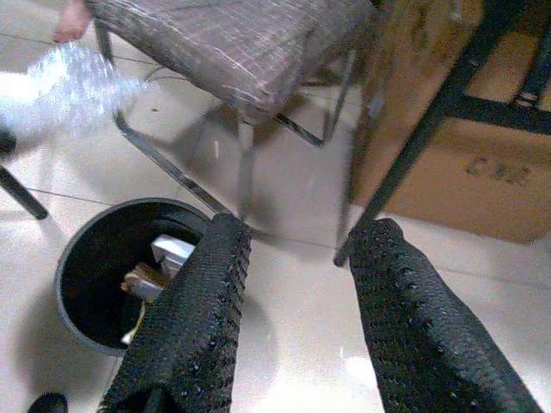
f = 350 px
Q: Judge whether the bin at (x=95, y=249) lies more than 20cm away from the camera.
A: yes
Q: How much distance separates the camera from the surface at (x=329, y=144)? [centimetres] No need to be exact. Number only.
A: 102
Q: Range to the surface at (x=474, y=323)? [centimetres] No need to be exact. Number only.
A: 6
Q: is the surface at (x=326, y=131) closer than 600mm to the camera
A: no
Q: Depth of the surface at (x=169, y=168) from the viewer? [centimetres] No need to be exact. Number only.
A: 92
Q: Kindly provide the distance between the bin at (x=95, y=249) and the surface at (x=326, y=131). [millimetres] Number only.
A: 693
